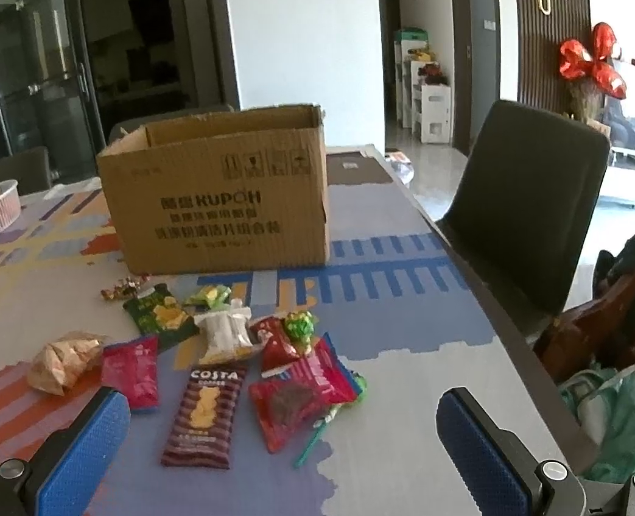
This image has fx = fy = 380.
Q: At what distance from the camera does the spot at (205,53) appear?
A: 4.8 feet
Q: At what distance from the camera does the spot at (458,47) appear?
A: 9.8 feet
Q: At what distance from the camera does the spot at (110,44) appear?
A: 9.8 feet
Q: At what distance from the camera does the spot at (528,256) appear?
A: 2.2 feet
